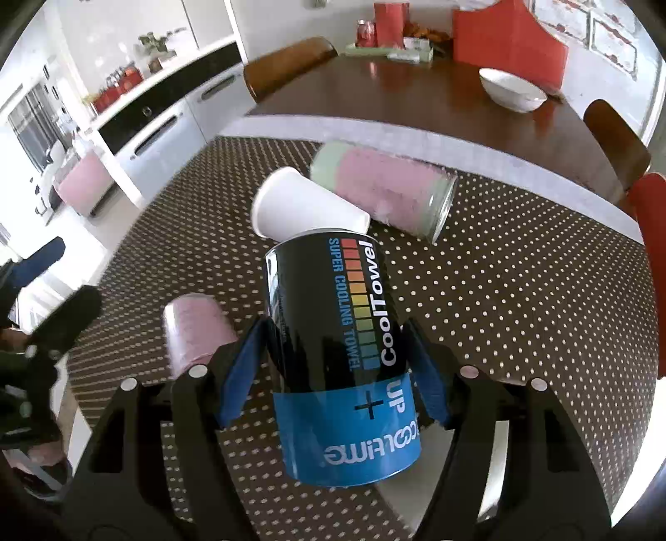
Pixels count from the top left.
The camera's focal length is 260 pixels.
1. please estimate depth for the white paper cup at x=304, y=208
Approximately 207 millimeters.
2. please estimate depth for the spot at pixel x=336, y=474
Approximately 69 millimeters.
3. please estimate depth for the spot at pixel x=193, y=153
Approximately 1063 millimeters.
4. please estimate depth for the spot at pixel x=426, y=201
Approximately 196 millimeters.
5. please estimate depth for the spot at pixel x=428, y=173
Approximately 200 millimeters.
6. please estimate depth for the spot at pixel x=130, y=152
Approximately 739 millimeters.
